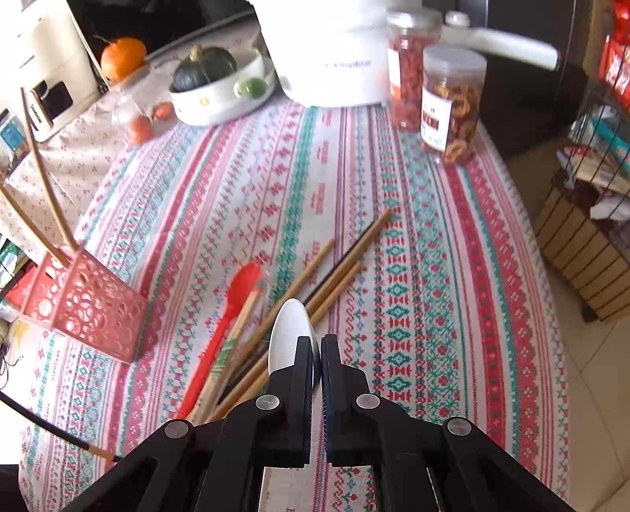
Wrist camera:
quick check: the surface at (276,400) or the surface at (538,310) closer to cam?

surface at (276,400)

How much distance lies between the surface at (538,310) and the surface at (415,23), point to point? (Unit: cm) Number only.

28.1

What distance is there between the surface at (343,269) and the surface at (332,74)? (Unit: cm) Number only.

24.3

Measure how far the surface at (367,407) and the surface at (541,149) are from each other. (Unit: cm) Number only.

99.1

Which lies at a shorter distance from the camera: the surface at (415,23) or the surface at (332,74)?

surface at (415,23)

What's the z-distance of the surface at (541,149) from the camera? (Unit: cm) Number only.

65.7

Tell me the distance from the camera to the surface at (343,269). (Unit: cm) Number only.

23.1

Quick sanity check: the surface at (367,407) more than 3 cm out from the camera? Write 1 for yes and 0 for no.

1

